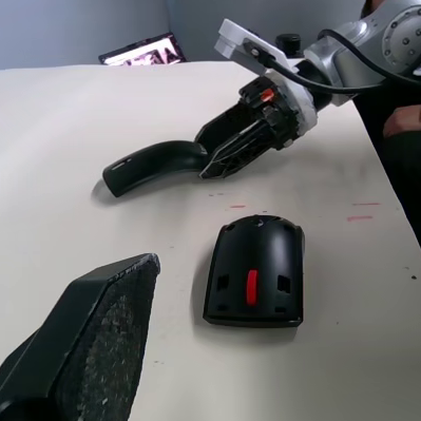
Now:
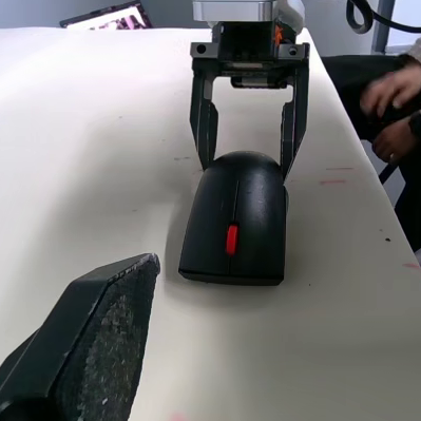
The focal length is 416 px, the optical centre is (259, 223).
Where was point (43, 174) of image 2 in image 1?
[82, 214]
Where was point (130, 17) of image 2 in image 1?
[163, 49]
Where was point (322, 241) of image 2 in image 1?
[346, 280]
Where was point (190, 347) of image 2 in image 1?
[216, 391]
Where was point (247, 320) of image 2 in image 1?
[271, 363]
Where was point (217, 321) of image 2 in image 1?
[242, 364]
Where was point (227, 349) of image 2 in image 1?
[251, 394]
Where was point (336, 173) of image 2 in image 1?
[361, 209]
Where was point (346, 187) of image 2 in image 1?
[371, 223]
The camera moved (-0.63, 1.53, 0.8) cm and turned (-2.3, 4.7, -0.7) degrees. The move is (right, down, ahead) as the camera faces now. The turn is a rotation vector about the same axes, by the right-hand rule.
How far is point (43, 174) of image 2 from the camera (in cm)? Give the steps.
In image 1: (82, 214)
Lens distortion: small
Without the rotation = (82, 214) rotated by (2.3, -4.7, 0.7) degrees = (40, 194)
Disparity in y = 194 - 174 = 20 px
Pixels from centre = 194 - 223 = -29 px
Depth = (focal length · move down - pixels from centre · move ahead) / disparity = (416 · 1.53 - (-29) · 0.8) / 20 = (636.48 - (-23.2)) / 20 = 659.68 / 20 = 33.0 cm
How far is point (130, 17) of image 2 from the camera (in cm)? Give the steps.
In image 1: (163, 49)
Lens distortion: small
Without the rotation = (163, 49) rotated by (2.3, -4.7, 0.7) degrees = (127, 23)
Disparity in y = 23 - 17 = 6 px, too small to triangulate
Depth by eye ≈ 111.3 cm
